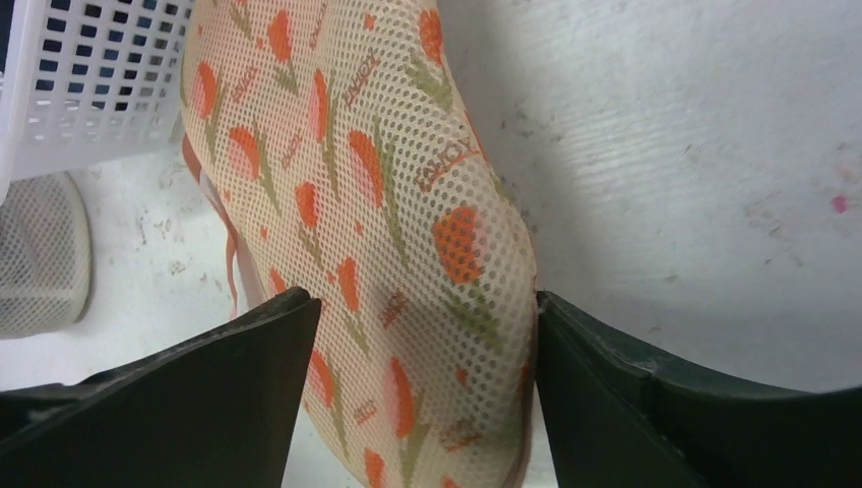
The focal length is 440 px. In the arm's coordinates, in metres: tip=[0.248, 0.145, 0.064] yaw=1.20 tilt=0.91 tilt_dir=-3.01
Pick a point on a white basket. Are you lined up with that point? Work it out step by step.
White basket: pixel (90, 80)
Spot straight below the gripper: (418, 297)
Error right in the picture ≈ -0.196 m
Error up in the picture ≈ 0.094 m
Picture right, in the arm's axes = (cos(yaw), sin(yaw)) = (cos(1.20), sin(1.20)) = (0.362, 0.932)
Picture up, in the arm's axes = (-sin(yaw), cos(yaw)) = (-0.932, 0.362)
Move = error right × picture right + error up × picture up = -0.196 × (0.362, 0.932) + 0.094 × (-0.932, 0.362) = (-0.159, -0.149) m
Goal = tip + move = (0.248, 0.145) + (-0.159, -0.149) = (0.089, -0.004) m
Distance to move = √((-0.159)² + (-0.149)²) = 0.218 m
Lined up (within 0.02 m)? 0.218 ≥ 0.02, so no
